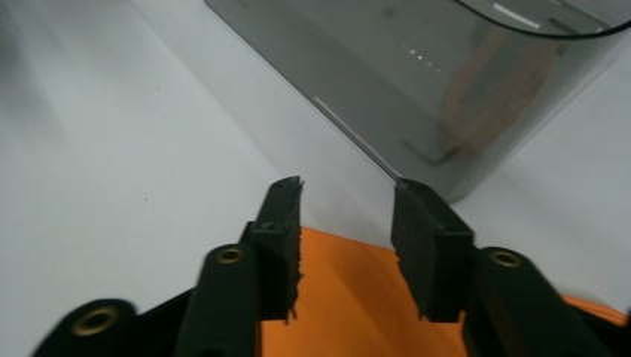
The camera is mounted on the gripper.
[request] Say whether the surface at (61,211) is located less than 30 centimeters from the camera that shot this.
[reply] Yes
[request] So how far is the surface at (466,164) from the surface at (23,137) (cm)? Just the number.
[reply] 25.1
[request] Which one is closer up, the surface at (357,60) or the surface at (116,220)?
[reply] surface at (116,220)
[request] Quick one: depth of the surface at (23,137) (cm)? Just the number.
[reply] 19.2
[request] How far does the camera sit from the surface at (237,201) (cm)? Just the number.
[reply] 16.1
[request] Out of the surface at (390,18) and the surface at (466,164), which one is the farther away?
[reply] surface at (390,18)
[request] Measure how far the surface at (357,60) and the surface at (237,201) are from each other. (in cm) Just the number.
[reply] 10.8
